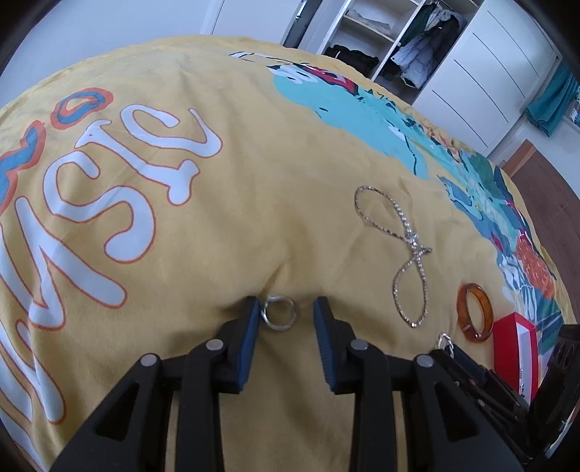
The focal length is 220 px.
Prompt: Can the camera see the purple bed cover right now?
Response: no

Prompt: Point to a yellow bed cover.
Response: (254, 203)

